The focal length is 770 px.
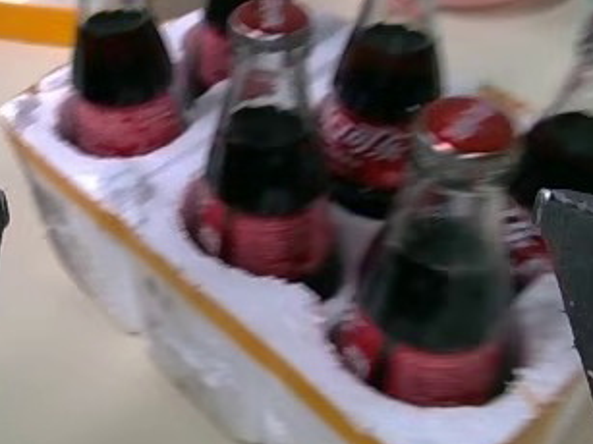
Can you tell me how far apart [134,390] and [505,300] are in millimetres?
181

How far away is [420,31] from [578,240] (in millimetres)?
218

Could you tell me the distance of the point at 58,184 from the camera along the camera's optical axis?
312 mm

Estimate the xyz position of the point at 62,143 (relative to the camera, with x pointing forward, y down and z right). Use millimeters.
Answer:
(313, -33, -99)

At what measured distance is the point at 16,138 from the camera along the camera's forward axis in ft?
1.050

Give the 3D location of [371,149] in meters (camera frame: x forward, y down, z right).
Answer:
(0.312, -0.029, 0.029)

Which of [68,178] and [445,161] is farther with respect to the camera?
[68,178]

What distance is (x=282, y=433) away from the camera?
0.933 feet

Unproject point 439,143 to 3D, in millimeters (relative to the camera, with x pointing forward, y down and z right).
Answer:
(203, -20, 36)

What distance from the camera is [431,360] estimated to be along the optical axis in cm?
23.5

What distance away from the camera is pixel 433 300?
0.227 meters

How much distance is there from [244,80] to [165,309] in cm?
10.2

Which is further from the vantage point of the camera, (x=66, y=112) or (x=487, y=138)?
(x=66, y=112)

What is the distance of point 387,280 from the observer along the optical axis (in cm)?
23.1

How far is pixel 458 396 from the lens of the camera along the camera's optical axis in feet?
0.798

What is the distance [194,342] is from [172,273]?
36 mm

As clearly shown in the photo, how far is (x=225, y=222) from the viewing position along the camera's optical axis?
0.274 metres

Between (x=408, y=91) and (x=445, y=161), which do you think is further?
(x=408, y=91)

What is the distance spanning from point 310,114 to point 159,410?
0.517 ft

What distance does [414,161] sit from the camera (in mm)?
212

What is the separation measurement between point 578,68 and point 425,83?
0.059 metres
